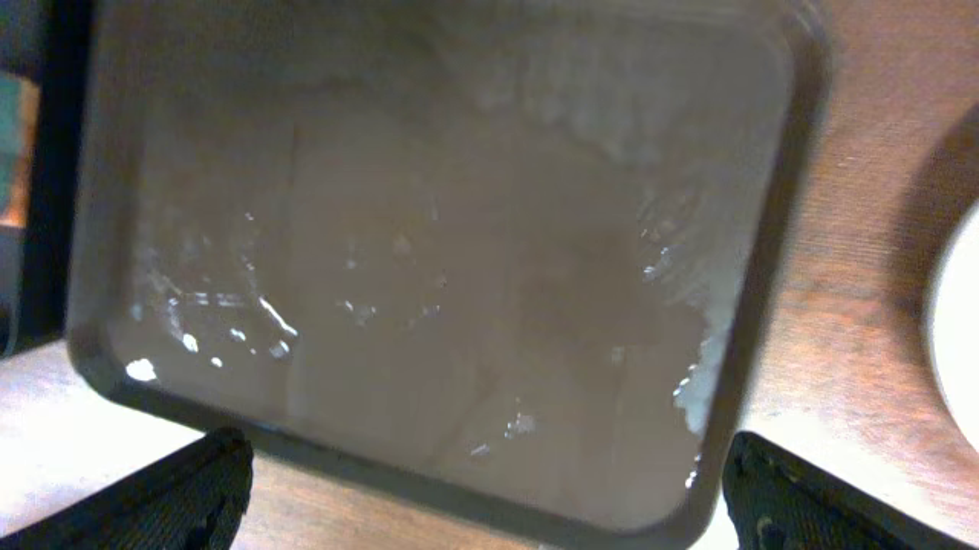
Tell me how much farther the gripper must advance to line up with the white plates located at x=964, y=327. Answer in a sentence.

The fingertips would come level with the white plates located at x=964, y=327 after a forward move of 12.5 cm.

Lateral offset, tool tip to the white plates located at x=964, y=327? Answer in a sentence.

To be in line with the white plates located at x=964, y=327, the fingertips should slide 22.0 cm right.

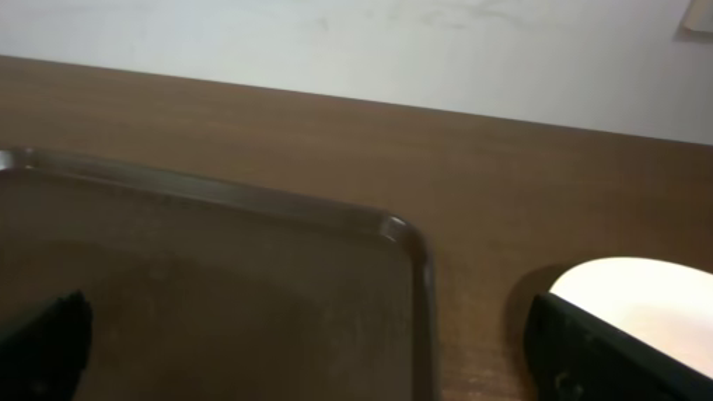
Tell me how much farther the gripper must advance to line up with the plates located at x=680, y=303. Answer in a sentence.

The fingertips would come level with the plates located at x=680, y=303 after a forward move of 17.2 cm.

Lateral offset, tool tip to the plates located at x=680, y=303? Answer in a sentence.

To be in line with the plates located at x=680, y=303, the fingertips should slide 26.2 cm right.

